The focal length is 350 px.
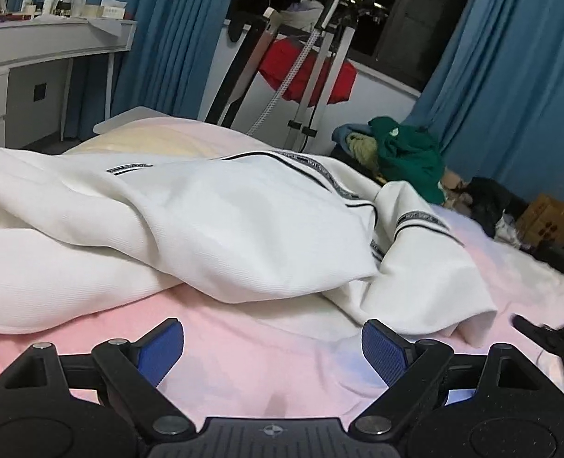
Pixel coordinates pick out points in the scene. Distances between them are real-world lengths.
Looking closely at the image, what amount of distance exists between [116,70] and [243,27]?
2.452 ft

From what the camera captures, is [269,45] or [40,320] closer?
[40,320]

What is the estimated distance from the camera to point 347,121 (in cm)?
180.0

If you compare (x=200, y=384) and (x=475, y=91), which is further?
(x=475, y=91)

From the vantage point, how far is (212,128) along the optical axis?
1.983 ft

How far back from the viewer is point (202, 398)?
0.24m

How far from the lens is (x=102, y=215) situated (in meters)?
0.26

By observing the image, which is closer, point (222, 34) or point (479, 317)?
point (479, 317)

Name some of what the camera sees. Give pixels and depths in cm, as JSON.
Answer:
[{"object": "cardboard box", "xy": [548, 220], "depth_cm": 160.1}]

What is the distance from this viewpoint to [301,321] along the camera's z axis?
1.158ft

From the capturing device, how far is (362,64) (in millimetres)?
1706

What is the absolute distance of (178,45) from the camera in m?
1.62

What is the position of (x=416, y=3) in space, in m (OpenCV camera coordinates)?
(0.776, -1.296, 1.573)

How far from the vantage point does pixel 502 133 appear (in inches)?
65.99

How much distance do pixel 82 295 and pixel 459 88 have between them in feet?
6.19

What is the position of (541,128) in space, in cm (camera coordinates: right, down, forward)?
(155.4, -61.6, 158.9)

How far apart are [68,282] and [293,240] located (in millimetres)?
203

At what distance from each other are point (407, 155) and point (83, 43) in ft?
4.96
